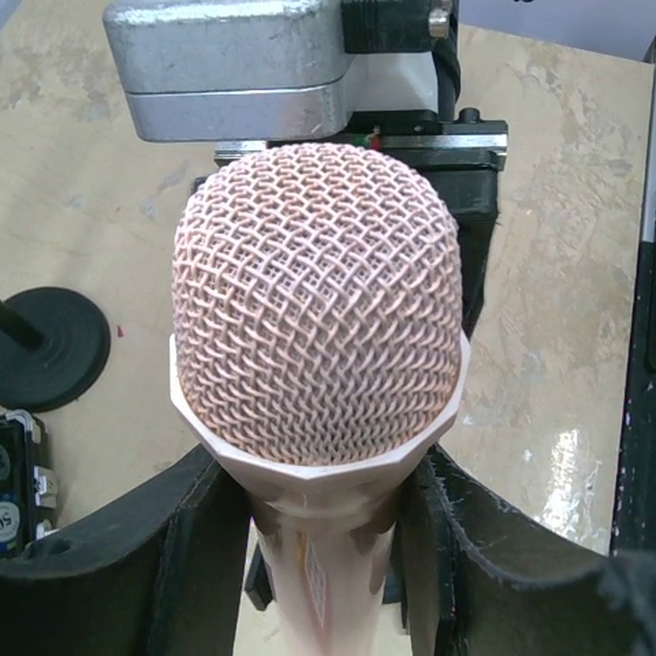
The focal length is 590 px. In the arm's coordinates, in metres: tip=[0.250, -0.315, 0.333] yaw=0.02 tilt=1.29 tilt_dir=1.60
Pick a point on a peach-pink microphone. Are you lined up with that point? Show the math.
Peach-pink microphone: at (321, 347)
Going straight down, the gripper lands at: (326, 429)
Gap right in the picture ~ 0.004 m
Gap up in the picture ~ -0.011 m (measured in the arm's xy plane; from this camera angle, the point appears above the landing spot)
Picture right, in the arm's axes = (cos(yaw), sin(yaw)) = (cos(0.02), sin(0.02)) = (1.000, 0.020)
Picture up, in the arm's axes = (-sin(yaw), cos(yaw)) = (-0.020, 1.000)
Move = gap right * picture right + gap up * picture up = 0.004 * (1.000, 0.020) + (-0.011) * (-0.020, 1.000) = (0.004, -0.011) m
New position = tip + move = (0.250, -0.315) + (0.004, -0.011) = (0.254, -0.326) m
Length of the move = sqrt(0.004**2 + (-0.011)**2) = 0.012 m
Lined up (within 0.02 m)? 0.012 < 0.02, so yes
